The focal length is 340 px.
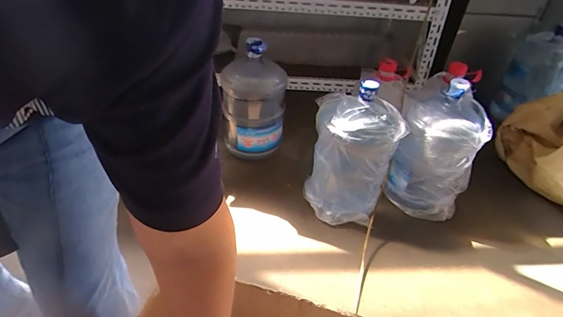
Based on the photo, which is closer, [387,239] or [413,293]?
[413,293]

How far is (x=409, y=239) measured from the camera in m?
1.163

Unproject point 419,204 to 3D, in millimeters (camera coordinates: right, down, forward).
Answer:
(488, 163, 1219)

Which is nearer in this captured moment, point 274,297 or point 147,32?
point 147,32

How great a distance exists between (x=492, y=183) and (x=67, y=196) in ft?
4.708

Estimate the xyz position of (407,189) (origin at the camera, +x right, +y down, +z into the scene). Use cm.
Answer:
(44.2, 11.0, 120.6)

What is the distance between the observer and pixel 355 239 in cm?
117.3

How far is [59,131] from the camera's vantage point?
0.394 meters

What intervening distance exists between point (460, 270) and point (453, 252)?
61 mm

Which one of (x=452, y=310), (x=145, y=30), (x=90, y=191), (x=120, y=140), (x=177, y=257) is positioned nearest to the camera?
(x=145, y=30)

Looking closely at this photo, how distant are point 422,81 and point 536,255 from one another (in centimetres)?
71.4

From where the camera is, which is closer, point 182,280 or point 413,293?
point 182,280

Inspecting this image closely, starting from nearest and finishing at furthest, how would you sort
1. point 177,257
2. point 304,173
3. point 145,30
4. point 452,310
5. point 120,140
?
point 145,30, point 120,140, point 177,257, point 452,310, point 304,173

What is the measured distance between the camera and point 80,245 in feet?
1.418

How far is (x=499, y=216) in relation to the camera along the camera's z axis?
131.7cm

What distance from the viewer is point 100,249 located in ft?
1.499

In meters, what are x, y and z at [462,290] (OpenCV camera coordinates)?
(0.543, 0.394, 1.034)

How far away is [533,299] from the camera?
39.78 inches

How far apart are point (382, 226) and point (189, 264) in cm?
102.9

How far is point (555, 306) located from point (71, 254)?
124.0cm

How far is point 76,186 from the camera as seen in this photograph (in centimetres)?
41.1

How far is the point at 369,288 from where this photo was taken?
1.026m

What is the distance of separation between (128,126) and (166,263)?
0.424 ft
